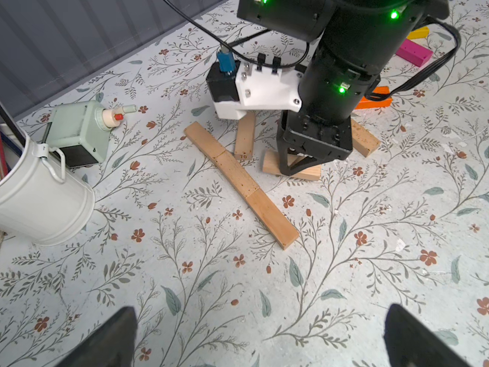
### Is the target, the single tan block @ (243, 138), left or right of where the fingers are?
Left.

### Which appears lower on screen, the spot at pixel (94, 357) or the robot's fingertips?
The spot at pixel (94, 357).

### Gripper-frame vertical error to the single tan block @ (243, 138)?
Down 1.3in.

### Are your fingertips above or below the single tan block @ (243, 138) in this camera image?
Below.

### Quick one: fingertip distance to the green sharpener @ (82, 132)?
14.1in.

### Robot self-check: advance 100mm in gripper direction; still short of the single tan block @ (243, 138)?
Yes.

